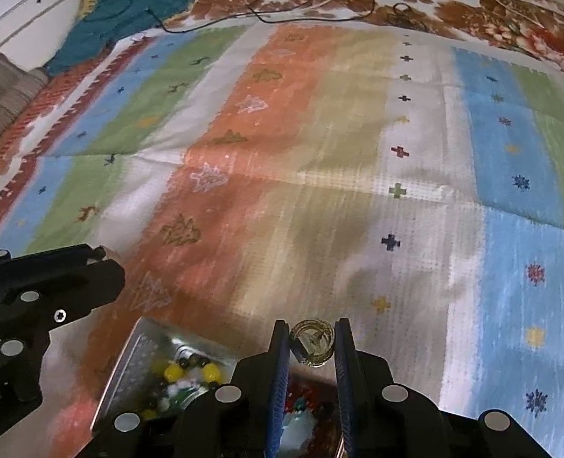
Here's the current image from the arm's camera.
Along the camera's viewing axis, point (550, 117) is 0.355 metres out.
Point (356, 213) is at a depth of 0.293 metres.
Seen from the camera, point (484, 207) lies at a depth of 0.270 metres.
